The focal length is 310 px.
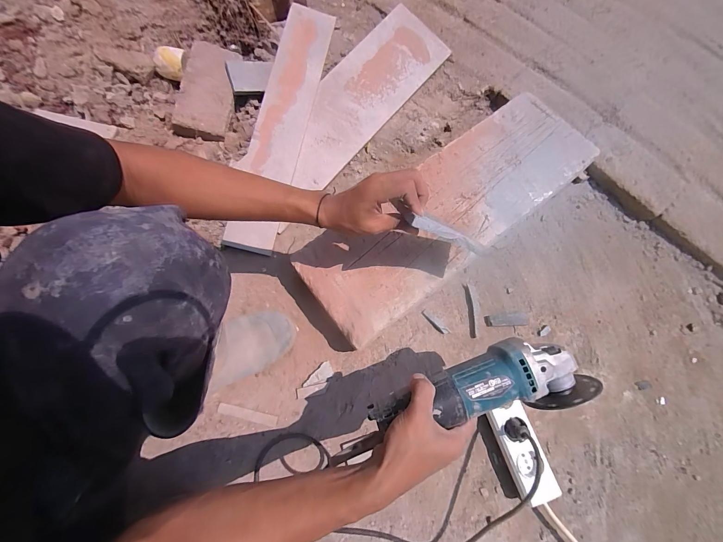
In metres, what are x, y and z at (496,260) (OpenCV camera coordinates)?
(0.280, -0.022, 0.651)

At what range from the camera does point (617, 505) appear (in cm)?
52.0

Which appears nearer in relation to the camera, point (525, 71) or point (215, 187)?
point (215, 187)

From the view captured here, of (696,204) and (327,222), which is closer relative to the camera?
(327,222)

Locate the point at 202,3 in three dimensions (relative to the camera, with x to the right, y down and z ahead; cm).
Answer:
(-37.2, -63.0, 73.8)

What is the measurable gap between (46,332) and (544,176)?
692 mm

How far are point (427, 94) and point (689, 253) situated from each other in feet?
2.135

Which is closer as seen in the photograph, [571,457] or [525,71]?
[571,457]

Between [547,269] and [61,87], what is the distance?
1.070 m

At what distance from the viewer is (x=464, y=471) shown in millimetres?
532

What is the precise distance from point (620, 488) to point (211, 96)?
108.0cm

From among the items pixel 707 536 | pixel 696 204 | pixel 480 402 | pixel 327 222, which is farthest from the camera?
pixel 696 204

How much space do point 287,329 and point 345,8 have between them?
0.881m

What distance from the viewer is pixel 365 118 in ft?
2.371

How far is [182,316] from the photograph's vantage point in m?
0.198

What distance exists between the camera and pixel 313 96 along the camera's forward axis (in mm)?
702

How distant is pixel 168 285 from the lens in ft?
0.630

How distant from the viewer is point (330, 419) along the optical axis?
1.834 feet

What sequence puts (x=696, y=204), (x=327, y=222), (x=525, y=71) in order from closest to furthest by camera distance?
(x=327, y=222), (x=696, y=204), (x=525, y=71)

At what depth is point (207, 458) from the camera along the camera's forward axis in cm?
53.3

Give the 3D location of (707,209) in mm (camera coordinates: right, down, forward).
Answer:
(705, -126, 641)

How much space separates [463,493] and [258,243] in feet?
1.930

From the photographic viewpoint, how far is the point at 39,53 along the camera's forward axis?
639 millimetres
